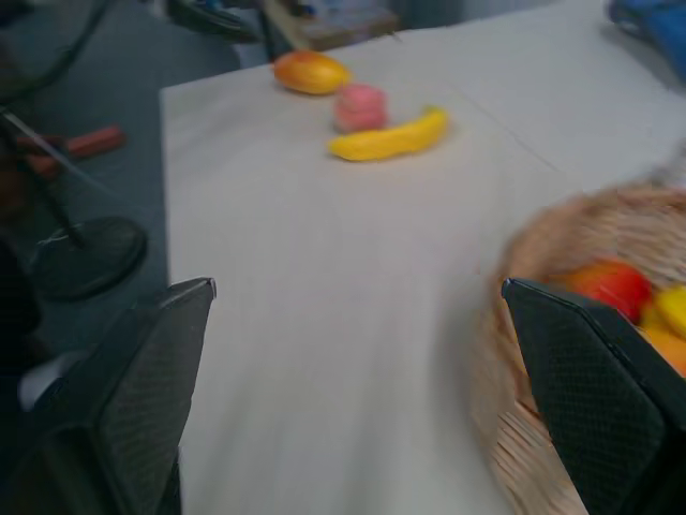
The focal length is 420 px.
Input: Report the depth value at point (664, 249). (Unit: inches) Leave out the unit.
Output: 11
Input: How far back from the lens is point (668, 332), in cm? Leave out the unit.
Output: 25
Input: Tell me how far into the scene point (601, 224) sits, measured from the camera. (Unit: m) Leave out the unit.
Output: 0.26
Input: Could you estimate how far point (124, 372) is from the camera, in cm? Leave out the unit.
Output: 6
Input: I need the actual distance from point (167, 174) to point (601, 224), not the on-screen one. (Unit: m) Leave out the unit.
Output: 0.41
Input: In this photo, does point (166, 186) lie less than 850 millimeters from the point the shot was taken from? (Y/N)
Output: Y
